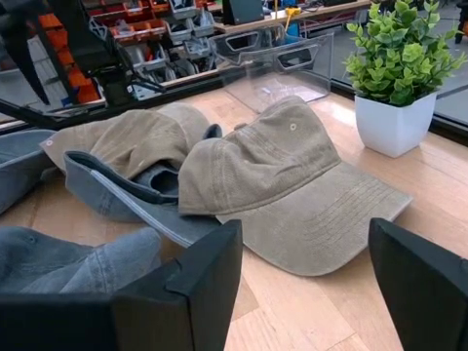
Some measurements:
Query: Does moving the potted plant to the image centre require increasing its x-coordinate?
Result: no
Query: Relative to the grey hat at (0, 180), which way, left or right in the camera view, is the gripper's sideways misalignment?
Result: right
Query: Suppose the image is a map with north at the top. Is the tan hat at (266, 175) north of the potted plant?
Result: no
Query: Sweeping your eyes across the image from right to left, which do you reach first, the tan hat at (266, 175) or the potted plant?
Result: the potted plant
Query: In image terms, which way, right or left, should the gripper shift to go from the grey hat at (0, 180) over to the tan hat at (266, 175)?
Result: right
Query: Zoomed in at the top of this image and scrolling down, which of the grey hat at (0, 180) or the potted plant comes into view first?
Result: the potted plant
